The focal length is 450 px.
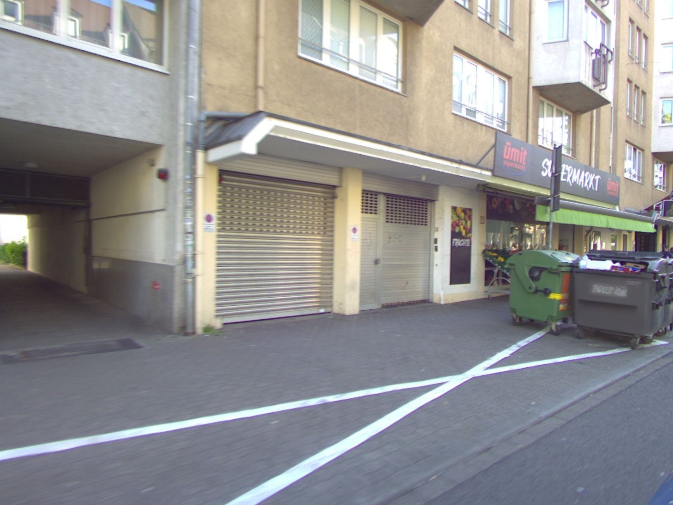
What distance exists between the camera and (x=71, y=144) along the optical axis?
741cm

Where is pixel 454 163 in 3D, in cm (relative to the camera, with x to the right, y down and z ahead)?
(255, -185, 966)

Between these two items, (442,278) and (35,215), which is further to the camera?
(35,215)

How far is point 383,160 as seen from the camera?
341 inches

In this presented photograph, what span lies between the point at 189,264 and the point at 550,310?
6281mm

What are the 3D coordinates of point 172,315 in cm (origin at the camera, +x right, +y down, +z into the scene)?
(-255, 94, 693)

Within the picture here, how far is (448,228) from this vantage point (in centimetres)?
1160

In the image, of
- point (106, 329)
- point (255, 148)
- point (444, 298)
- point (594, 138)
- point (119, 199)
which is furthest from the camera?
point (594, 138)

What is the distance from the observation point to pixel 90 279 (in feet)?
36.3

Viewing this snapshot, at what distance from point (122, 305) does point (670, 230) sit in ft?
96.7

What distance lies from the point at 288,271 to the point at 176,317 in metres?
2.49

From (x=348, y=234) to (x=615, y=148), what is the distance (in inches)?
661

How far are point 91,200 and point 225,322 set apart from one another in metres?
5.62

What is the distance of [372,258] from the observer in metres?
10.3

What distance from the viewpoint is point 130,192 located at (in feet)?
28.1

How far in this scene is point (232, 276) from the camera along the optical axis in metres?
7.99

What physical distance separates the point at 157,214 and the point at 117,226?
2447 mm

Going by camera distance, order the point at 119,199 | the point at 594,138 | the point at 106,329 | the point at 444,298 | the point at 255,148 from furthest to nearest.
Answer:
the point at 594,138
the point at 444,298
the point at 119,199
the point at 255,148
the point at 106,329

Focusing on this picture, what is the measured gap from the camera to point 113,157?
8507 mm

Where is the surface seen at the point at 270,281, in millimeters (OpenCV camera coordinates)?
(-1255, 526, 8512)

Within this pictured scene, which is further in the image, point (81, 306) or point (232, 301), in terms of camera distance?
point (81, 306)

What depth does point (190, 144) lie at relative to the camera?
683 centimetres

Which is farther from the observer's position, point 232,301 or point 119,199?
point 119,199
